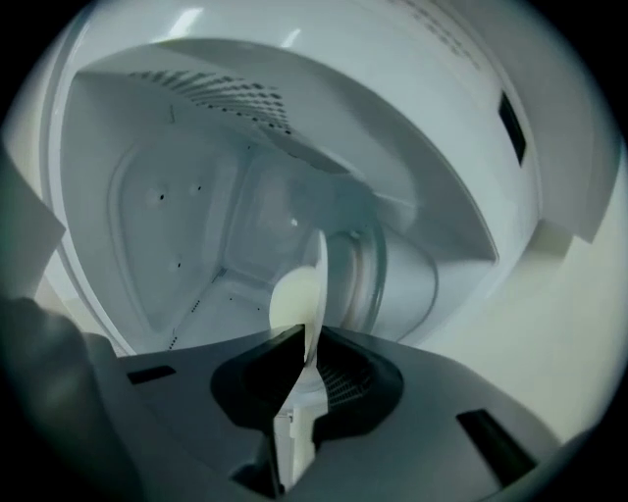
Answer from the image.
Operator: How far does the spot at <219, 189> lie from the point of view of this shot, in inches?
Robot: approximately 7.7 inches
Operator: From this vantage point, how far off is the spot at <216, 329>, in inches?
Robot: approximately 8.5 inches
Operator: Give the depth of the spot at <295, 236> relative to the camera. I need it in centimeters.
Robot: approximately 29.3 centimeters
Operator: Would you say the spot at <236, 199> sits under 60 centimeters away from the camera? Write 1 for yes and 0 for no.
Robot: 1
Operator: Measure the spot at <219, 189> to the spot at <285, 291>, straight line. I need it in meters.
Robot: approximately 0.191 meters
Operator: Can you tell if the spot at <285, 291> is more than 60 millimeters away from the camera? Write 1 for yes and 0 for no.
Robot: 1
